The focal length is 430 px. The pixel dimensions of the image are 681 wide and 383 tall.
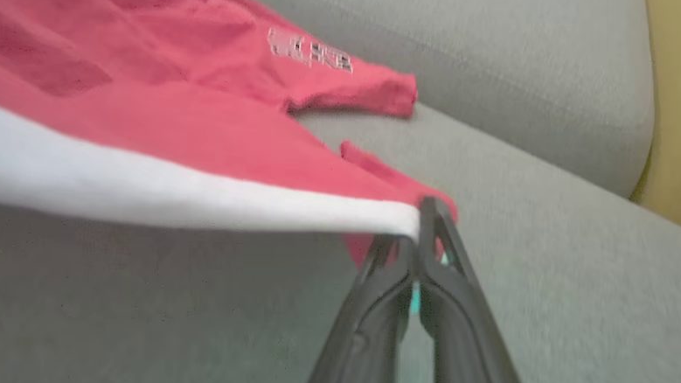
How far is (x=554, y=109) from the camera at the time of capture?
1.306 ft

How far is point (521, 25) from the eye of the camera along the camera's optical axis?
435mm

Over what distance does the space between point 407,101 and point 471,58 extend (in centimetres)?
17.2

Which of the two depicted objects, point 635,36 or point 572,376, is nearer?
point 572,376

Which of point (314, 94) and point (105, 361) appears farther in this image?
point (314, 94)

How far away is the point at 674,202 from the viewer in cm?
39.3

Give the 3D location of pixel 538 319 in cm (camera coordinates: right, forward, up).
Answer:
(9.1, 18.8, -5.9)

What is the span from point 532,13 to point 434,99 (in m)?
0.162

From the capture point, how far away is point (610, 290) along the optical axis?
8.14 inches

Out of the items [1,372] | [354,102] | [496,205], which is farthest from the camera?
[354,102]

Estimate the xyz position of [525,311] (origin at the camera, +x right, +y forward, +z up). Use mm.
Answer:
(85, 190, -56)

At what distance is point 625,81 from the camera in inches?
16.78

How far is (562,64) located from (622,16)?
217 millimetres

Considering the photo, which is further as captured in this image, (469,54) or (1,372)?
(469,54)

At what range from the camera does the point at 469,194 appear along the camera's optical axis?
0.240 metres

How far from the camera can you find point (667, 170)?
1.359 ft

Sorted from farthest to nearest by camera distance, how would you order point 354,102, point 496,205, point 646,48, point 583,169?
point 646,48
point 583,169
point 354,102
point 496,205

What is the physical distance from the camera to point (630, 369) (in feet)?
0.578

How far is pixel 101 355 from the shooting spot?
6.32 inches

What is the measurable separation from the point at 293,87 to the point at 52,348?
0.562 feet

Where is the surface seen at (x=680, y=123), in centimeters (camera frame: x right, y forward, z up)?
(38.1, 42.6, 7.6)

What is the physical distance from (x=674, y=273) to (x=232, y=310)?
242mm

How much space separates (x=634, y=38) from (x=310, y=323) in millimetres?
564
